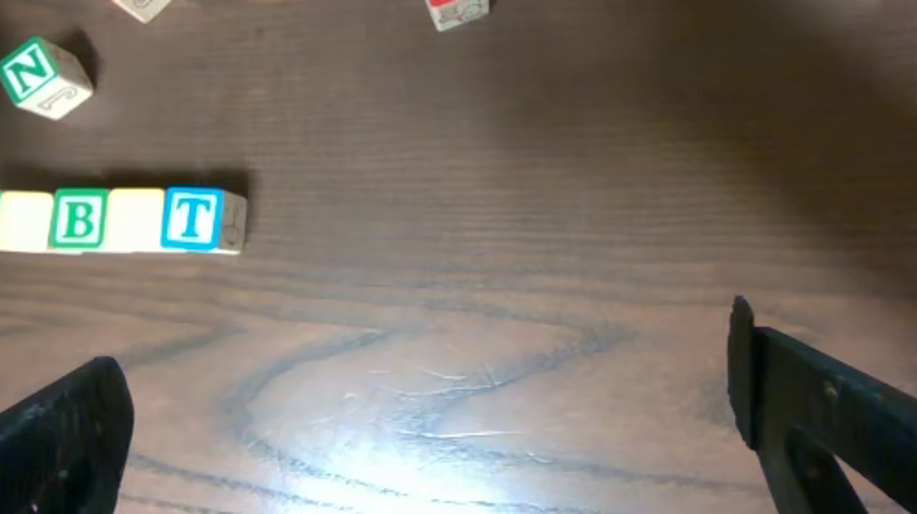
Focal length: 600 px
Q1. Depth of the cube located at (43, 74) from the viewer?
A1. The camera is 31.2 cm from the cube located at (43, 74).

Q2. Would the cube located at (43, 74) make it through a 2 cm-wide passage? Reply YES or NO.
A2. NO.

